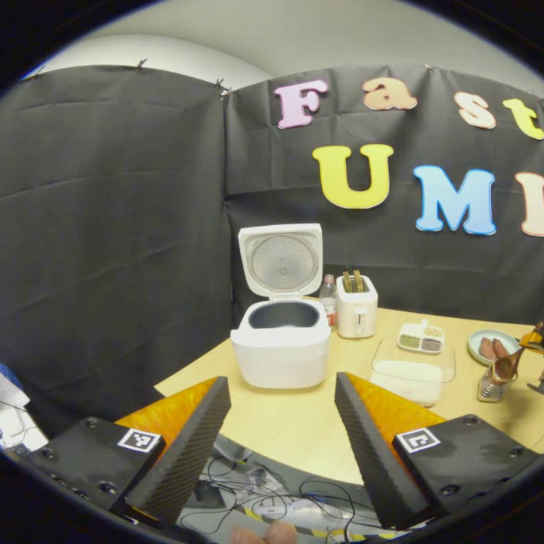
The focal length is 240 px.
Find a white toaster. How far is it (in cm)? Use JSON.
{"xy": [357, 307], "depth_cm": 77.9}
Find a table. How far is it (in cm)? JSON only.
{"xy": [297, 423], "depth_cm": 47.4}
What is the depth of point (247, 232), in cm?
71.8
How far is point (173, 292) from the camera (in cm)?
104.8
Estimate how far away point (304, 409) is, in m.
0.517
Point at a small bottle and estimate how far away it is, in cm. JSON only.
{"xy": [329, 298], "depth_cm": 84.7}
